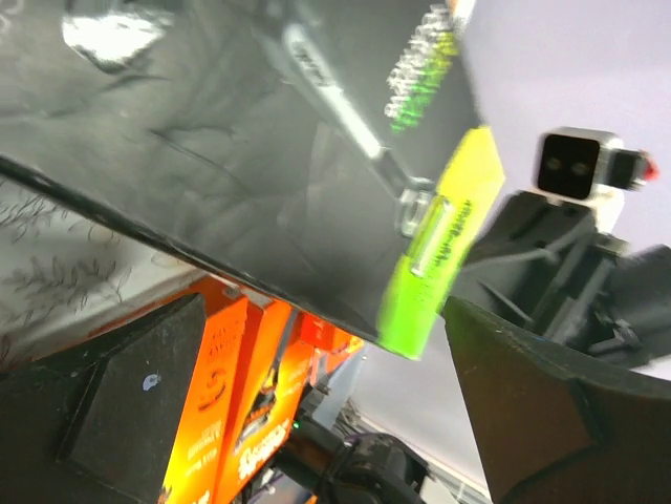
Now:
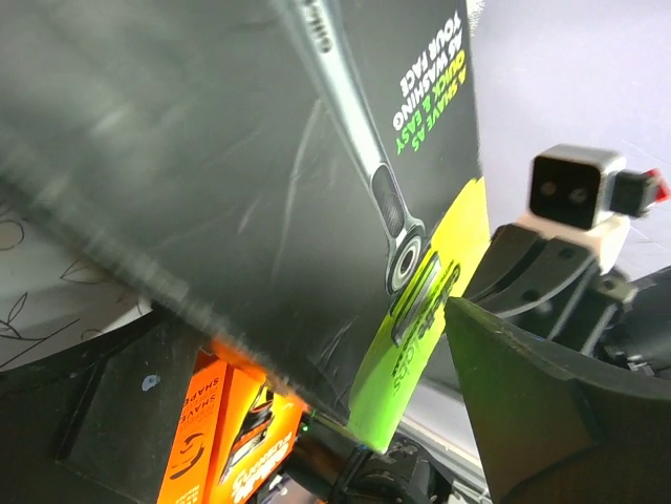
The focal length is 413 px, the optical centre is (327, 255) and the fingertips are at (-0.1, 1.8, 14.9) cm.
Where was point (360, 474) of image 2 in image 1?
[344, 466]
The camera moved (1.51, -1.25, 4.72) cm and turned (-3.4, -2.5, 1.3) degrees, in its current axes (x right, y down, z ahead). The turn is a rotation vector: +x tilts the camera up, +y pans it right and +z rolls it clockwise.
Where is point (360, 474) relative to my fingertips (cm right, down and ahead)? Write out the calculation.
In image 1: (344, 466)
Lens distortion: small
Without the rotation = (344, 466) rotated by (3.4, 2.5, -1.3) degrees = (366, 436)
Disparity in y = 436 - 474 = -38 px
Pixels from centre = 436 - 255 = 181 px
Depth = (focal length × move down - pixels from centre × move ahead) / disparity = (413 × (-1.25) - 181 × 4.72) / (-38) = (-516.25 - 854.32) / (-38) = -1370.57 / (-38) = 36.1 cm
Right of the camera = (x - centre x) × depth / focal length = (360 - 327) × 36.1 / 413 = 2.9 cm
Down from the camera = (y - centre y) × depth / focal length = (474 - 255) × 36.1 / 413 = 19.1 cm
From the fingertips = (right, down, depth) - fingertips = (2.9, 19.1, 36.1) - (-0.1, 1.8, 14.9) = (3.0, 17.3, 21.2) cm
Between the fingers? no
